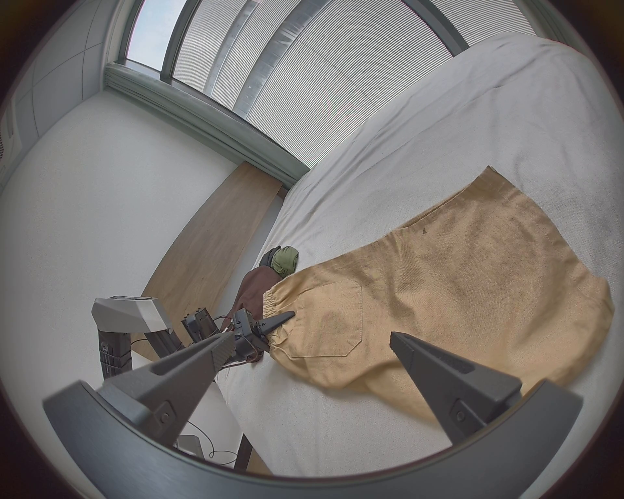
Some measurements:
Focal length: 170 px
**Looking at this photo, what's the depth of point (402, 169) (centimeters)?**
33.4

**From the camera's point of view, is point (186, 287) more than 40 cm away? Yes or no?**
Yes.

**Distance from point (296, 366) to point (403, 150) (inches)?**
21.0

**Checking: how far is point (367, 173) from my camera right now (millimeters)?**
454

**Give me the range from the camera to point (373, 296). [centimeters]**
22.9

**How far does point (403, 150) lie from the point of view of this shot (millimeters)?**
365

